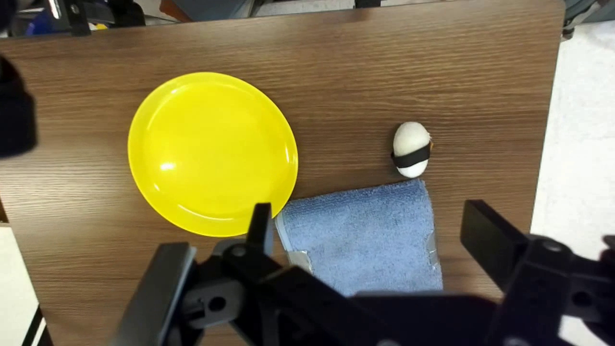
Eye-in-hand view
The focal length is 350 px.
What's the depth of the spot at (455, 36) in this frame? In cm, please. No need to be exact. Somewhere near 35 centimeters.
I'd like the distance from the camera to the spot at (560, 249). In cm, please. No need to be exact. Around 12 centimeters.
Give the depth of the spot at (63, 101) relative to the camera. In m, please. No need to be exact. Close to 0.40 meters.
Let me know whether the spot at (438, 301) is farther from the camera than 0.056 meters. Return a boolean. true
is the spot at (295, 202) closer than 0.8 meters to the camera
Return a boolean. true
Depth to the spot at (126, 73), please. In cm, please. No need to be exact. 39 centimeters, roughly.
